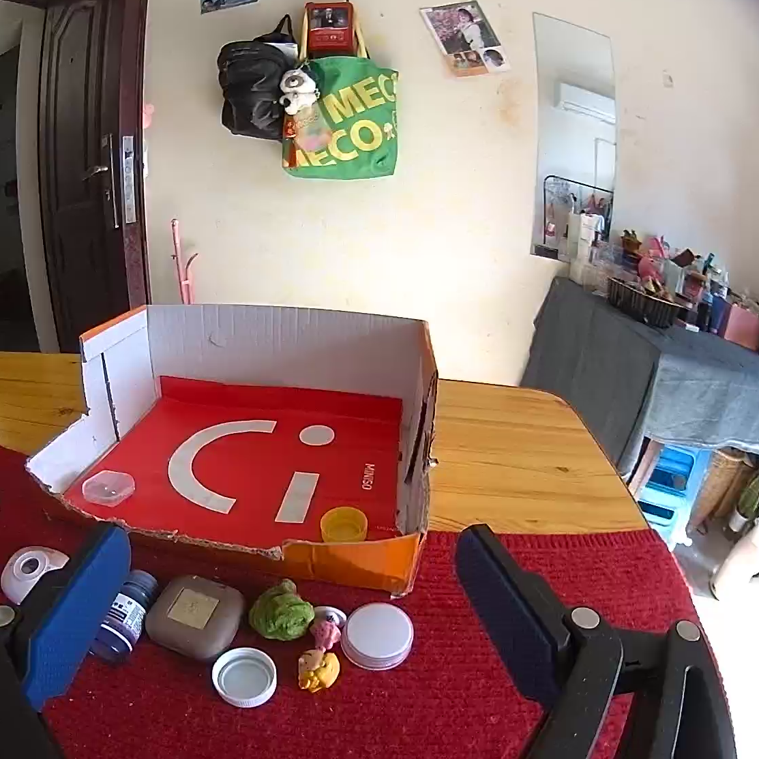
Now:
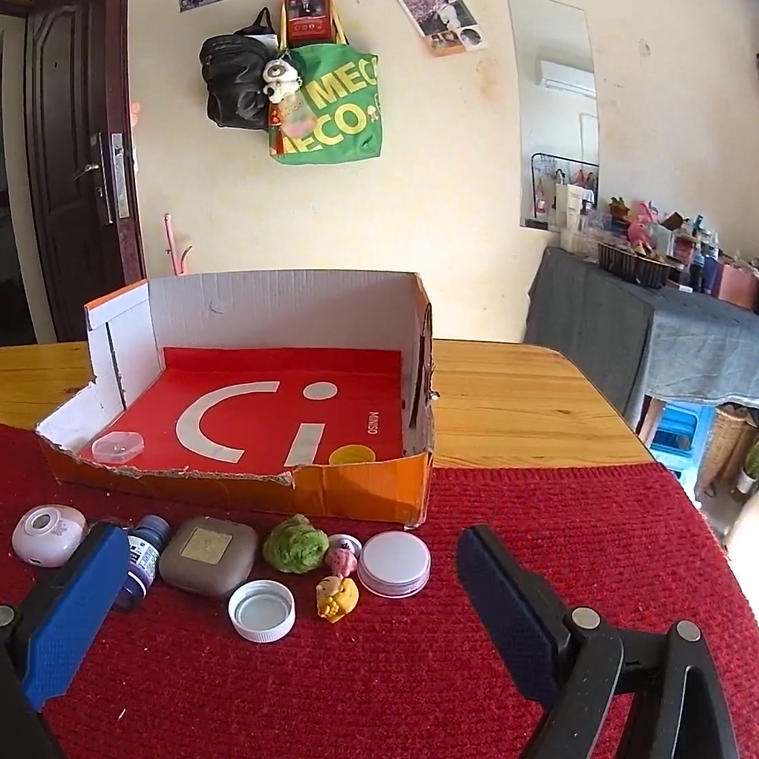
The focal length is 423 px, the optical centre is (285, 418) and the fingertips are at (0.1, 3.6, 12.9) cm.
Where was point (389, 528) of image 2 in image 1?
[376, 598]
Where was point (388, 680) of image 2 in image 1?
[361, 750]
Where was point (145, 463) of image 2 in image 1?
[135, 514]
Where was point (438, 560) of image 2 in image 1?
[421, 633]
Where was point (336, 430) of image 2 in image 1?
[330, 482]
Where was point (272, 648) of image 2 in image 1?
[253, 714]
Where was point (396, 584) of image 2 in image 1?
[377, 658]
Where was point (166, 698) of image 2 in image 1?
[149, 753]
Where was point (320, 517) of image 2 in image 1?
[308, 581]
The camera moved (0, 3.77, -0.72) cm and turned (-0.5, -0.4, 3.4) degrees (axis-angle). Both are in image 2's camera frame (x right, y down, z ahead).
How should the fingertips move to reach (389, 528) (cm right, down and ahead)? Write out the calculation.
Same point in image 1: (376, 598)
Lens distortion: too large to triangulate
Depth by eye: about 24.8 cm
Right of the camera: about 6.4 cm
Down from the camera: about 6.8 cm
Offset = (right, down, depth) - fingertips = (6.4, 6.8, 24.8) - (0.1, 3.6, 12.9) = (6.3, 3.2, 11.9) cm
Between the fingers? no
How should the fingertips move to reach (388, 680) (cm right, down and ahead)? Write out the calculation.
Same point in image 1: (361, 750)
Lens distortion: too large to triangulate
Depth by eye: about 16.9 cm
Right of the camera: about 4.9 cm
Down from the camera: about 12.4 cm
Offset = (right, down, depth) - fingertips = (4.9, 12.4, 16.9) - (0.1, 3.6, 12.9) = (4.8, 8.8, 4.0) cm
Between the fingers? no
